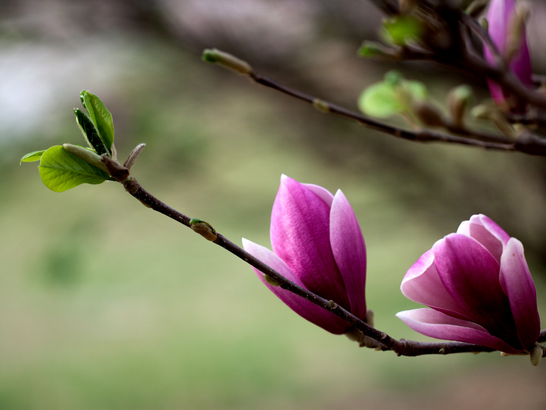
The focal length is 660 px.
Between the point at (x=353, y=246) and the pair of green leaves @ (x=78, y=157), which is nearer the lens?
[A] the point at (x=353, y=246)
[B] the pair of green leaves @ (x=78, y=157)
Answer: B
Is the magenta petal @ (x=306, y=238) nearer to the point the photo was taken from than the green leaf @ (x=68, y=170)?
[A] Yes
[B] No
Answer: B
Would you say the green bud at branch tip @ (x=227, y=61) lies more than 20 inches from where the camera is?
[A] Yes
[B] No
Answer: B
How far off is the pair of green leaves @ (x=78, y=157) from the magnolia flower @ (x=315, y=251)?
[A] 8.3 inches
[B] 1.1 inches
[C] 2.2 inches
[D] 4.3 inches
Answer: D
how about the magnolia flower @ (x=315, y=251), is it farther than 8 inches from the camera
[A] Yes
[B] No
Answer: A
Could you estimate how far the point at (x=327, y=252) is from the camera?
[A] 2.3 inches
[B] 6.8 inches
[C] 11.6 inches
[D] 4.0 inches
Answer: C
